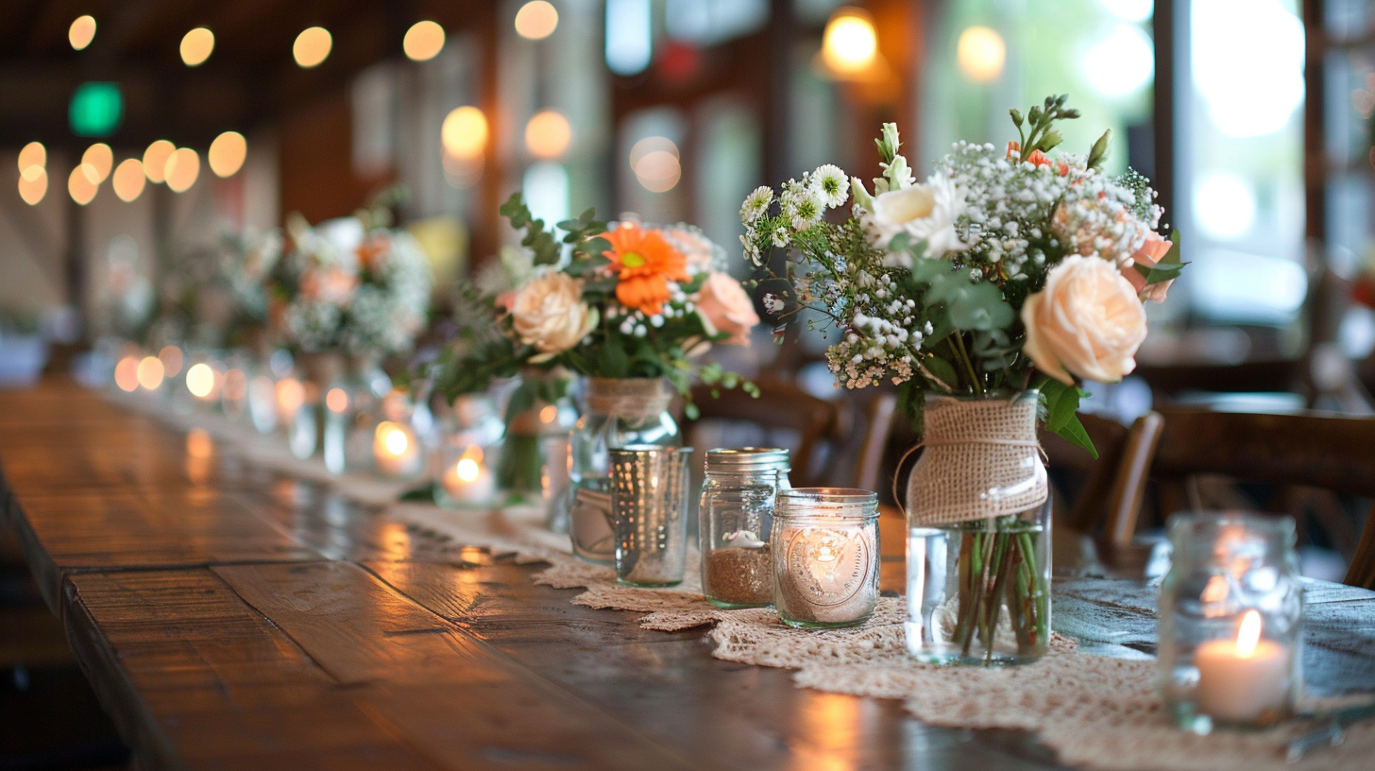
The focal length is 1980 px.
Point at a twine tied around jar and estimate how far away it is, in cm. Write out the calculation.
Position in the image: (976, 461)
Edge pixels: (907, 506), (1034, 424)
Size in the image = √((1034 − 907)² + (506 − 424)²) = 151 px
Real size ≈ 10.3 cm
Depth = focal length × real size ÷ size in the image = 1980 × 10.3 ÷ 151 = 135.1 cm
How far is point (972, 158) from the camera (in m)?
1.348
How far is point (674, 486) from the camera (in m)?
1.656
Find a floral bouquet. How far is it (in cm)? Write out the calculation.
Position in the image: (976, 336)
Edge pixels: (960, 142), (1001, 654)
Size in the image = √((1001 − 960)² + (654 − 142)²) = 514 px
Real size ≈ 34.7 cm
Depth = focal length × real size ÷ size in the image = 1980 × 34.7 ÷ 514 = 133.7 cm
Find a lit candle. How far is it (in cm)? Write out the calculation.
Position in the image: (1243, 675)
Edge pixels: (1230, 722), (1260, 614)
Size in the image = √((1260 − 1230)² + (722 − 614)²) = 112 px
Real size ≈ 6.6 cm
Depth = focal length × real size ÷ size in the image = 1980 × 6.6 ÷ 112 = 116.7 cm
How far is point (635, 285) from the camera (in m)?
1.820
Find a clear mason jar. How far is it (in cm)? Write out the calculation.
Position in the image: (980, 535)
Edge pixels: (977, 664), (980, 400)
Size in the image = √((980 − 977)² + (664 − 400)²) = 264 px
Real size ≈ 17.8 cm
Depth = focal length × real size ÷ size in the image = 1980 × 17.8 ÷ 264 = 133.5 cm
